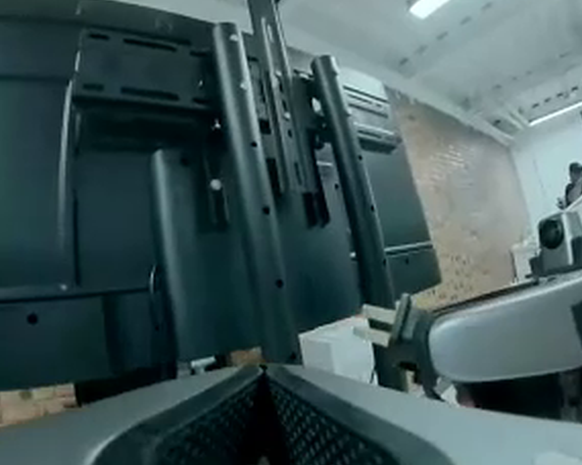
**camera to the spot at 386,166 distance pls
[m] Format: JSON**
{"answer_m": 0.768}

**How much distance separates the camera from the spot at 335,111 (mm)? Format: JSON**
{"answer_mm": 516}

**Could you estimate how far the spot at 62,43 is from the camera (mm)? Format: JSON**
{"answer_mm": 360}

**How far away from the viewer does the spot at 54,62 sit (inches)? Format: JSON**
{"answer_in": 13.7}

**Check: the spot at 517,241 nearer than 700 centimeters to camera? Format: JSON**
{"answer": true}

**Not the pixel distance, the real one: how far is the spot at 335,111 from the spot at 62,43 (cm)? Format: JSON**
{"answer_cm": 47.2}

